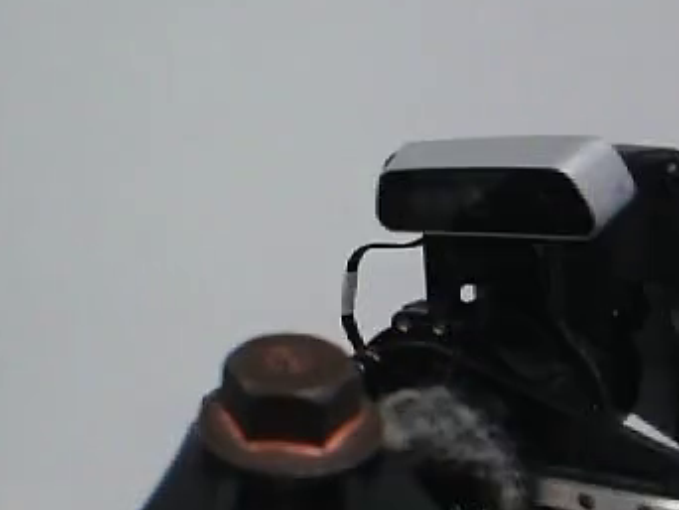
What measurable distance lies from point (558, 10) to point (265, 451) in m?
0.533

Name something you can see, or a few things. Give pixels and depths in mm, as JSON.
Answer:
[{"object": "copper bolt", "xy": [286, 407], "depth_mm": 99}]

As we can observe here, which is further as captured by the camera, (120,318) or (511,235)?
(120,318)

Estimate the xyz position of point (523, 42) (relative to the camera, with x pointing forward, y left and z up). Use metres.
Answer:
(0.598, -0.110, 0.128)

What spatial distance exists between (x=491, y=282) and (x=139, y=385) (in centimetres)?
47.3

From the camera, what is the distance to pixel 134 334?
73.6cm

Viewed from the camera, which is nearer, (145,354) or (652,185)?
(652,185)

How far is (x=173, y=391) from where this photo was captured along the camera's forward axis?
73.4 centimetres

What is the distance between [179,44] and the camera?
0.677 metres

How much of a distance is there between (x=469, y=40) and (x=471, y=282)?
31.6cm

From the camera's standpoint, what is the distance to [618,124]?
23.08 inches

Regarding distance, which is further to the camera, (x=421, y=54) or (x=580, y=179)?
(x=421, y=54)

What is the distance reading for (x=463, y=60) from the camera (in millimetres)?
612

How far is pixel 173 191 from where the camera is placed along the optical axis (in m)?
0.702

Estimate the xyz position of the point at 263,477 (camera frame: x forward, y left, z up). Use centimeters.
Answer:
(9.6, 0.8, -2.2)

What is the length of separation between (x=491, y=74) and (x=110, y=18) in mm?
276

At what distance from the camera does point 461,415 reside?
0.272 m

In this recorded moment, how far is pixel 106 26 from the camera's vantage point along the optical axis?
2.270 ft
